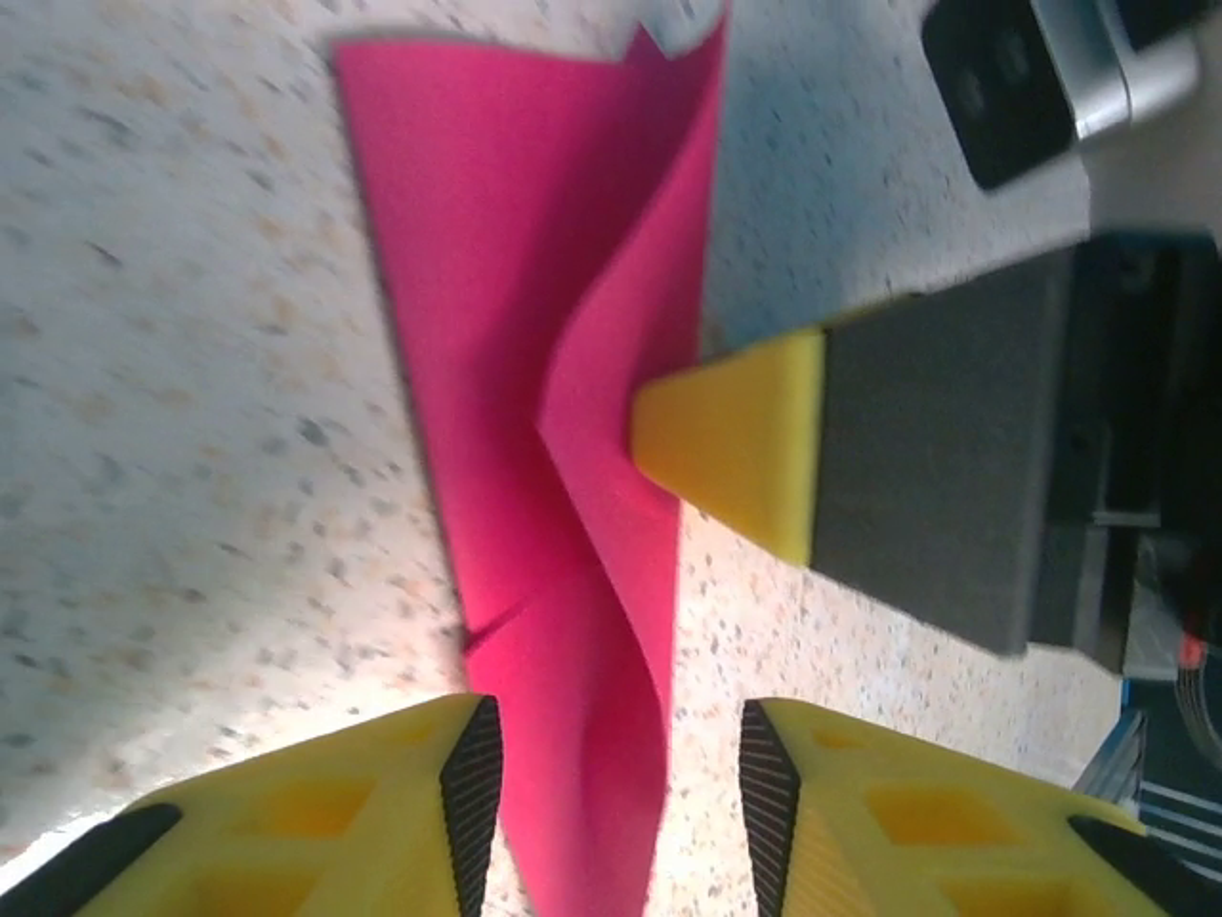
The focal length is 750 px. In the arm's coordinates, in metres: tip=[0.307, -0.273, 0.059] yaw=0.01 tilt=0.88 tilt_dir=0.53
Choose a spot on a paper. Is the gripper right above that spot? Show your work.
Paper: at (541, 186)
Spot straight below the gripper: (416, 643)
Offset right in the picture ≈ 0.026 m
Offset up in the picture ≈ 0.081 m
Picture right, in the arm's axes = (cos(yaw), sin(yaw)) = (cos(0.01), sin(0.01)) = (1.000, 0.010)
Picture up, in the arm's axes = (-sin(yaw), cos(yaw)) = (-0.010, 1.000)
Move = offset right * picture right + offset up * picture up = 0.026 * (1.000, 0.010) + 0.081 * (-0.010, 1.000) = (0.025, 0.081) m
Goal = tip + move = (0.307, -0.273) + (0.025, 0.081) = (0.332, -0.192) m
Distance to move = sqrt(0.025^2 + 0.081^2) = 0.085 m
Lined up (within 0.02 m)? 0.085 >= 0.02, so no
